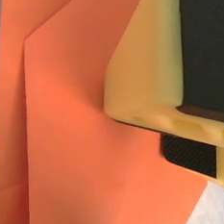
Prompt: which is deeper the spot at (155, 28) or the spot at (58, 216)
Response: the spot at (58, 216)

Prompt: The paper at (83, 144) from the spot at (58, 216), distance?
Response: about 2.2 centimeters

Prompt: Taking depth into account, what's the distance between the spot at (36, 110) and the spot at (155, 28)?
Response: about 4.2 centimeters

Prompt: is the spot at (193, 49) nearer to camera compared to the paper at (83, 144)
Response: yes

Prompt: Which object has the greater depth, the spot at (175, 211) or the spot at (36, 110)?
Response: the spot at (175, 211)

